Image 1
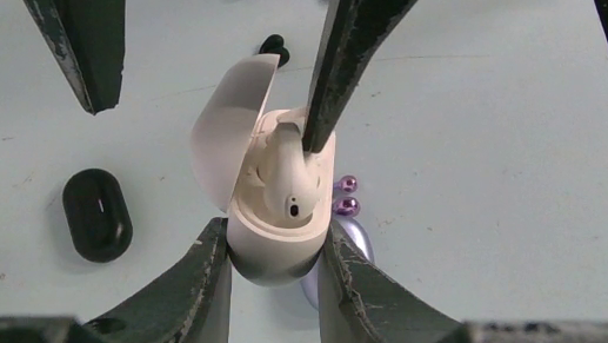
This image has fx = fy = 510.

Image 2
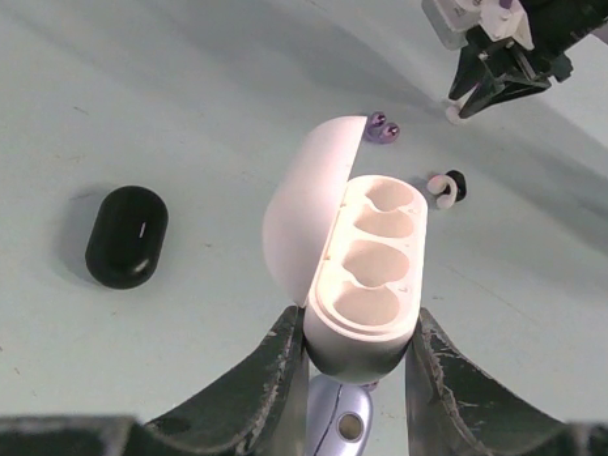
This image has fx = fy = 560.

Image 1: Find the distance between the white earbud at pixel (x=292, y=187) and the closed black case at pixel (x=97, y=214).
254 millimeters

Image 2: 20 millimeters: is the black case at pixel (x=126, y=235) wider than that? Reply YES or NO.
YES

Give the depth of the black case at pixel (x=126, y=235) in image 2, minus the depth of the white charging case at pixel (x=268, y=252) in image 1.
210 millimeters

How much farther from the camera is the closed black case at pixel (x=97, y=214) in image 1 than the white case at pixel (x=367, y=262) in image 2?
203 millimeters

